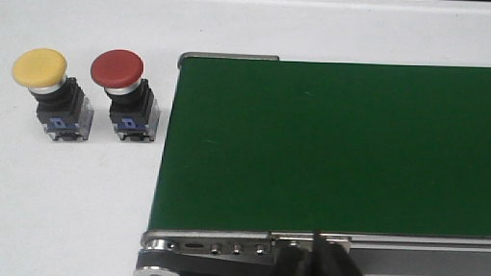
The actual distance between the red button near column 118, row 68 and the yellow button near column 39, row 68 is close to two inches.
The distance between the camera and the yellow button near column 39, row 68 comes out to fourteen inches.
